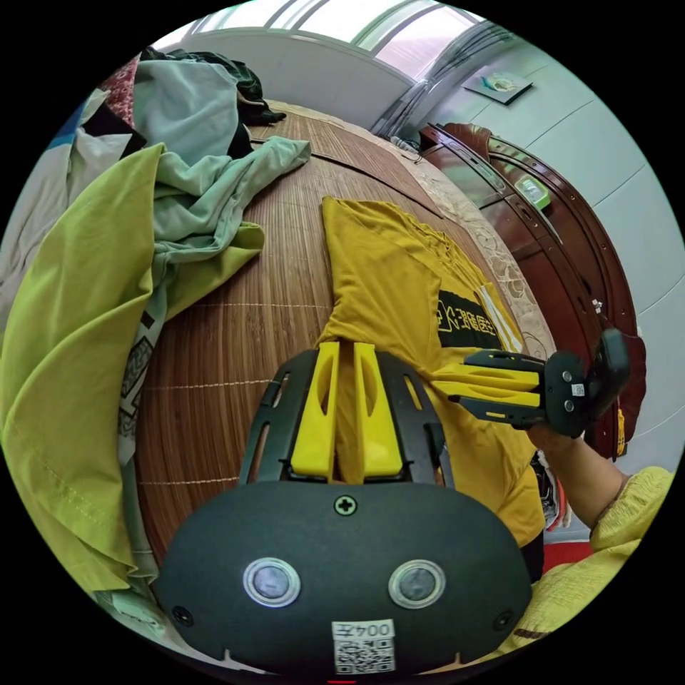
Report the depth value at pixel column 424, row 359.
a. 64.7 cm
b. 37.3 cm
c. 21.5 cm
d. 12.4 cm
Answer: c
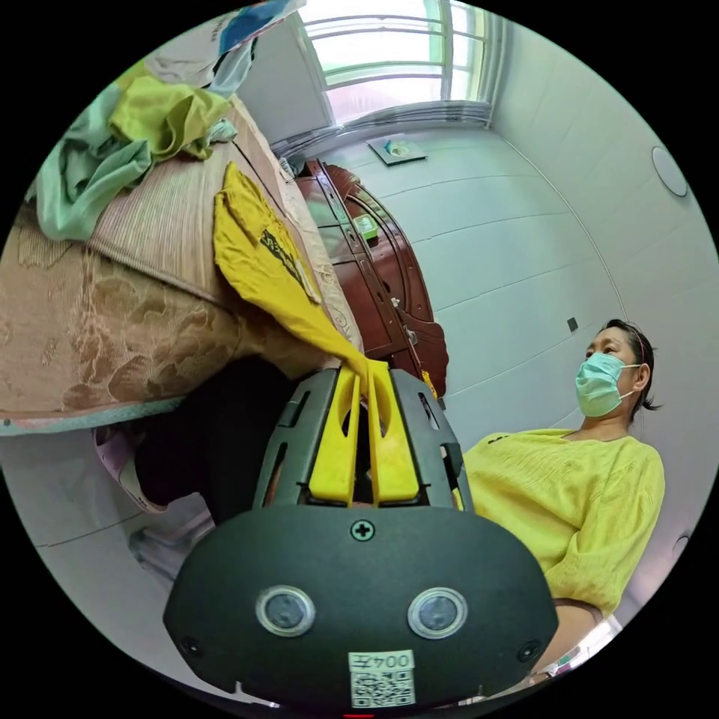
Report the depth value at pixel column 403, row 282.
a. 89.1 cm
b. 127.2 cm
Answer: b
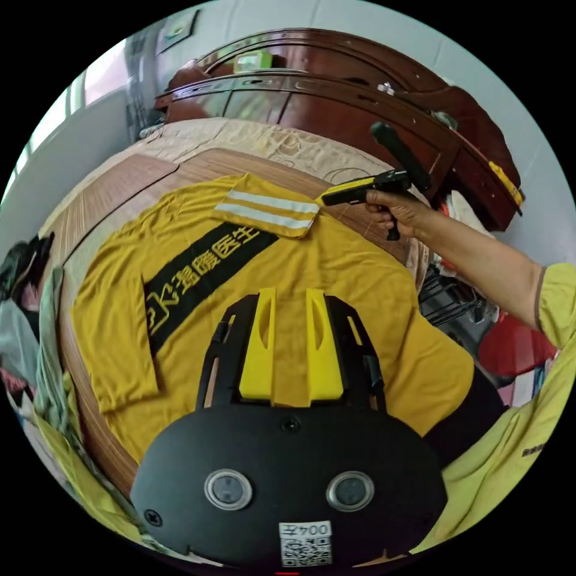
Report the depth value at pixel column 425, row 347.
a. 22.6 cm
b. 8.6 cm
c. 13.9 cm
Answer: a
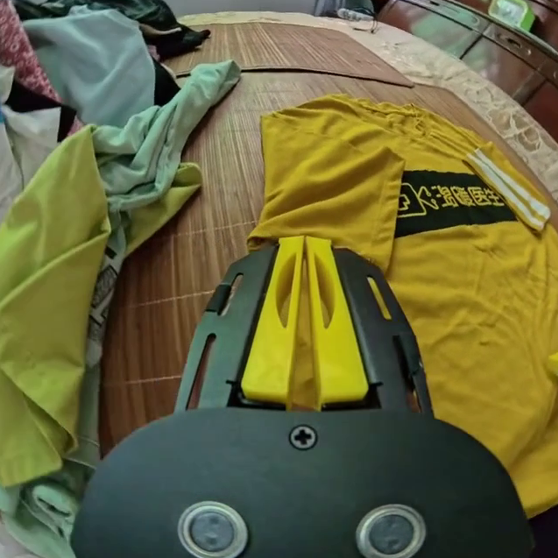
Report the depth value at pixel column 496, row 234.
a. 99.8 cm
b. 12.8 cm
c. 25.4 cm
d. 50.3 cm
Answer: c
